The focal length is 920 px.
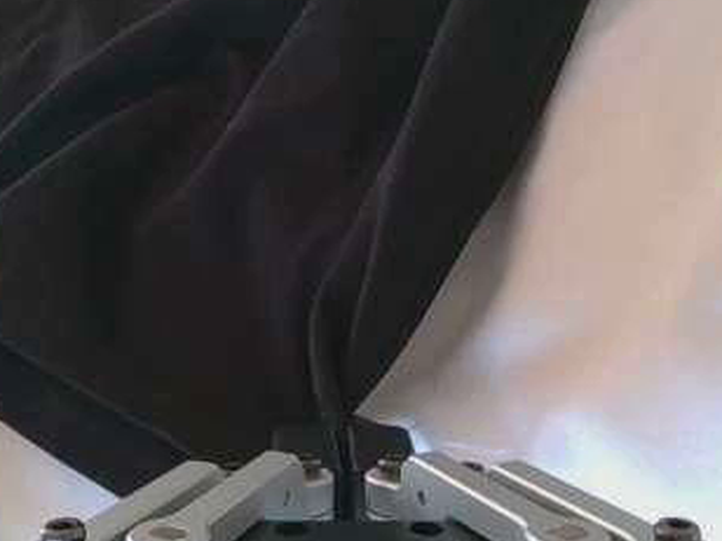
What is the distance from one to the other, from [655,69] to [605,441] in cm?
10.8

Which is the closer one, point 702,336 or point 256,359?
point 702,336

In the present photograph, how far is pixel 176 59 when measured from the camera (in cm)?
35.0

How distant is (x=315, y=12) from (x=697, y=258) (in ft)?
0.528

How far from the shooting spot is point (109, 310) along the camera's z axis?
28.4 cm

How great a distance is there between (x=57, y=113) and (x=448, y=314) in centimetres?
19.3

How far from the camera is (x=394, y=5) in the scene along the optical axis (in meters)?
0.310

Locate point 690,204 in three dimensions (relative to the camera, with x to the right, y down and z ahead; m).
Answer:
(0.077, -0.016, 0.221)

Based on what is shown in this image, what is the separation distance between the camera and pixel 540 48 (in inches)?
10.62

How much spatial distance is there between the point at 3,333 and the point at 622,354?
186 mm

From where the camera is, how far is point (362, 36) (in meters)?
0.305

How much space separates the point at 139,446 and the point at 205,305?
0.149 feet

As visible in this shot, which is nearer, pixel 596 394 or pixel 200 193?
pixel 596 394

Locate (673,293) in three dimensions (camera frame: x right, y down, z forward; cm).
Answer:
(6.9, 0.5, 21.1)

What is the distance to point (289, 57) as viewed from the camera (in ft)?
1.007

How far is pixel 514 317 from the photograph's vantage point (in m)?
0.229

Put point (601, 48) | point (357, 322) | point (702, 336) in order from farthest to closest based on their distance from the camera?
1. point (601, 48)
2. point (357, 322)
3. point (702, 336)

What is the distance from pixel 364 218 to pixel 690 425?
0.332 ft

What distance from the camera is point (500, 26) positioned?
27.0 centimetres

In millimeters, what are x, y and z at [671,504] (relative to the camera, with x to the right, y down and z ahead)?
(61, 46, 189)

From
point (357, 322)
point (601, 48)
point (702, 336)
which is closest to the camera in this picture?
point (702, 336)

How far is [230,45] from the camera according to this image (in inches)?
13.74

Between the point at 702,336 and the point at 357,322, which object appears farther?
the point at 357,322
